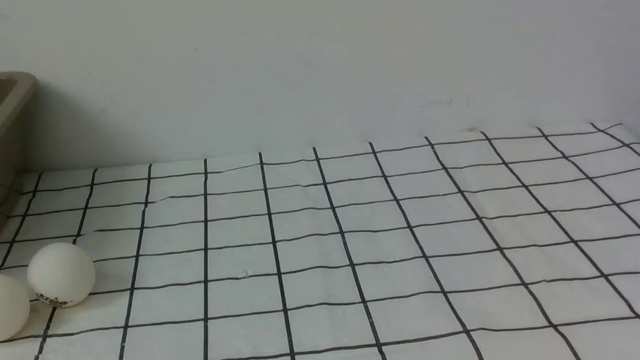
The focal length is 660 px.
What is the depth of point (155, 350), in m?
0.377
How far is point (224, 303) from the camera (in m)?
0.408
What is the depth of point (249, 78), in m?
0.548
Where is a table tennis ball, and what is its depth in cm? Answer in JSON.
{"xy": [59, 265], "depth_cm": 40.1}
